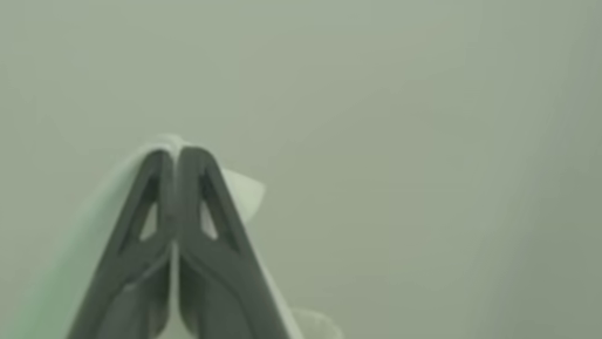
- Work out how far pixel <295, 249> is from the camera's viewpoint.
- 55.1 cm
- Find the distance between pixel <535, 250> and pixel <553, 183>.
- 8.0 cm
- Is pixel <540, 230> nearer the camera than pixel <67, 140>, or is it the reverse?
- pixel <67, 140>
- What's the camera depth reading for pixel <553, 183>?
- 72.8 cm
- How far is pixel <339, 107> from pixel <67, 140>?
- 25.3 cm
